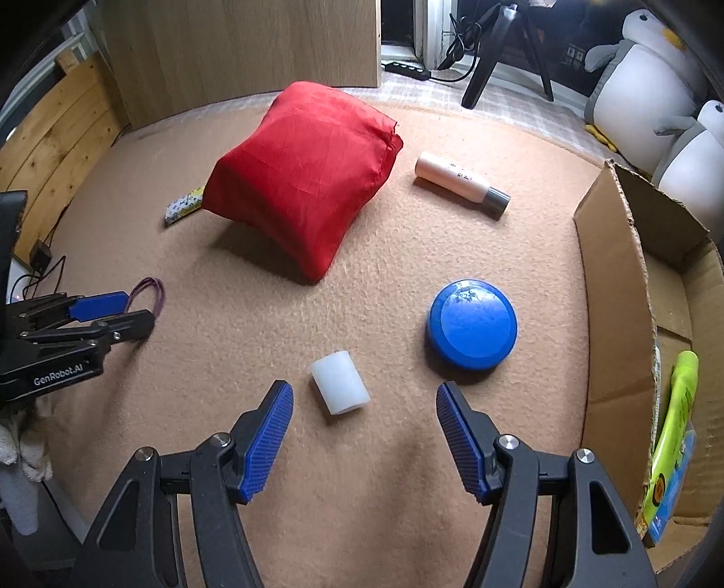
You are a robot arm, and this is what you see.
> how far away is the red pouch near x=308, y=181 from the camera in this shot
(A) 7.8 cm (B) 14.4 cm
(B)
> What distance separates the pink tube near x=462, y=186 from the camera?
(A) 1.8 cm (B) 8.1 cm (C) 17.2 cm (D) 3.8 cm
(C)
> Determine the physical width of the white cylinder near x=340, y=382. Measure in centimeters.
2.2 cm
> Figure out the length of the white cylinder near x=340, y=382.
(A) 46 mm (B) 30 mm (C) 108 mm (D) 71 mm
(B)
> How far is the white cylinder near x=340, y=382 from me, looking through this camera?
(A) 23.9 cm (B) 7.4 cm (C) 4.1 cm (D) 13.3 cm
(D)
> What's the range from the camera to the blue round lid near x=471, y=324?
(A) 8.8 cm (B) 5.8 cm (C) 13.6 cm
(C)
